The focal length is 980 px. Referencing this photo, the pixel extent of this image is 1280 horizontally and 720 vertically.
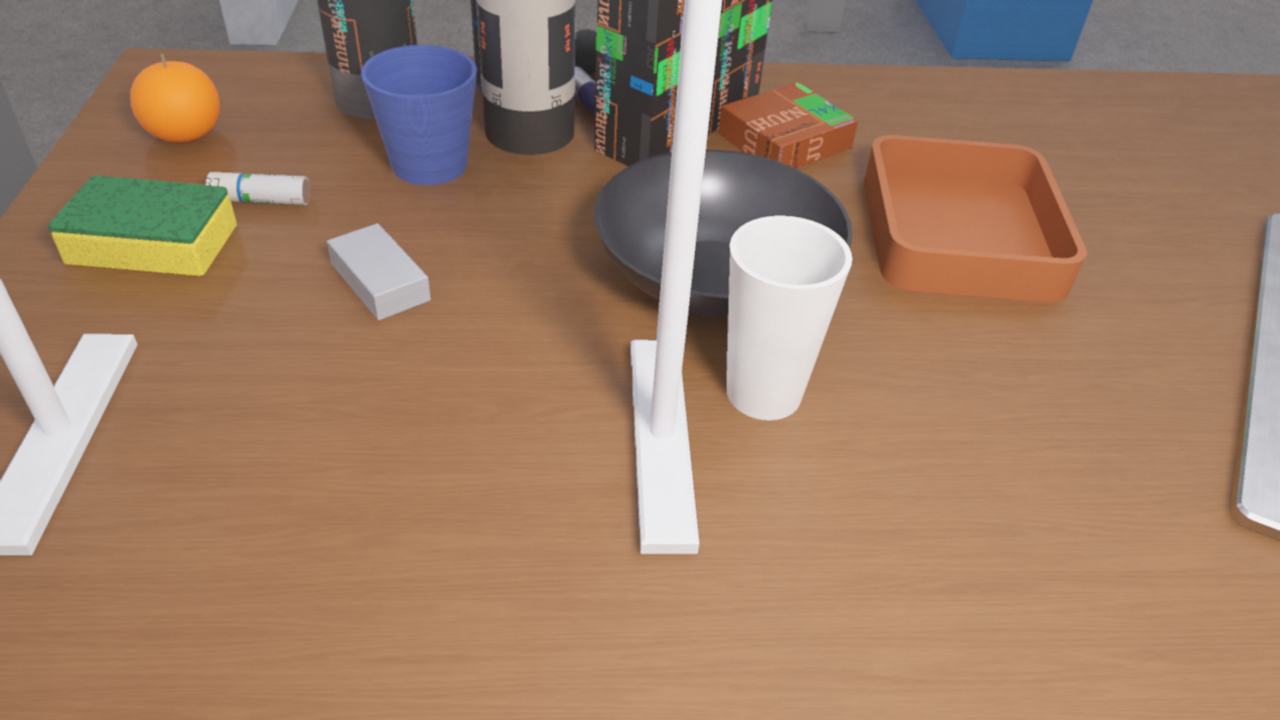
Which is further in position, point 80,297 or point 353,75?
point 353,75

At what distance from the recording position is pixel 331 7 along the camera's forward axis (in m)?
0.78

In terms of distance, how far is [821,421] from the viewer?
60.1cm

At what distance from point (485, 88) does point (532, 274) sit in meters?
0.19

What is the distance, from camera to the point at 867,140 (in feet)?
2.81

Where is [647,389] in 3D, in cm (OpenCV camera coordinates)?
(0.5, 1.8, 59.7)

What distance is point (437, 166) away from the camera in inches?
29.85

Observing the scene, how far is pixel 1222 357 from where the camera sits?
66.5 centimetres

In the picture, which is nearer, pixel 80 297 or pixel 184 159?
pixel 80 297

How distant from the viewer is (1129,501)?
566 mm

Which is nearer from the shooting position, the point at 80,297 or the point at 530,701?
the point at 530,701

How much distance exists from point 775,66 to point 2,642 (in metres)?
0.77

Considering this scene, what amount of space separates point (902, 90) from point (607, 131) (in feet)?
1.02

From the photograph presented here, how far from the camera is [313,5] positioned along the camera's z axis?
2.45 metres

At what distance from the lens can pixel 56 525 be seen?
51.7 centimetres

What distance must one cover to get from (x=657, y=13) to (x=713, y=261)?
18.1 centimetres

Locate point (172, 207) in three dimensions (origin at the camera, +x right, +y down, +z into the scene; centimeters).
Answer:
(-32.0, -10.4, 67.4)
